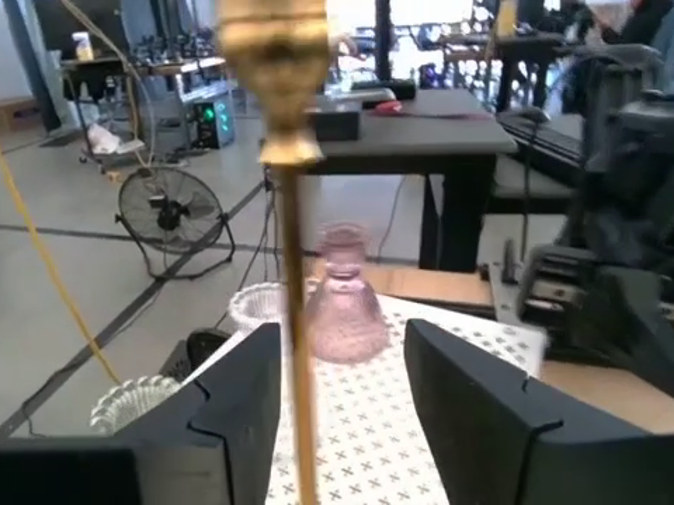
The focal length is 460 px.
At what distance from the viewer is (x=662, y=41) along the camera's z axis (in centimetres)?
352.6

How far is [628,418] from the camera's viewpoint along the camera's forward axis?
455 mm

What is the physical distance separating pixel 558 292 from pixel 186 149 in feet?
15.057

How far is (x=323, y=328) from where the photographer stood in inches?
12.83

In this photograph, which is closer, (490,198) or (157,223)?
(490,198)

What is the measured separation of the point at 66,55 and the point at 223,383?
4613mm

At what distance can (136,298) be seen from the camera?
2.168 metres

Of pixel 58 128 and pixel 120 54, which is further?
pixel 58 128

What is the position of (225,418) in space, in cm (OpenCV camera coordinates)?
(-1.5, 2.3, 6.1)

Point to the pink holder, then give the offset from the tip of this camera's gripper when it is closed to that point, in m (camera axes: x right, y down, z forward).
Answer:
(341, 305), offset (0.002, 0.018, 0.218)

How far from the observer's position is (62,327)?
6.467 ft

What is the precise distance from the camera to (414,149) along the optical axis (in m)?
0.825

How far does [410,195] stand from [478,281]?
2.649 m

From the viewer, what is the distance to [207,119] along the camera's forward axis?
14.625 feet

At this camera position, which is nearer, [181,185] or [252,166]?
[181,185]

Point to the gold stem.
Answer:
[287, 223]

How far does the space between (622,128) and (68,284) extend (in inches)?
101.30

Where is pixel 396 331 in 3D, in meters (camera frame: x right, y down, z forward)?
(0.046, 0.062, 0.362)

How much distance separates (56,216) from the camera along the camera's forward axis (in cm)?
307.4
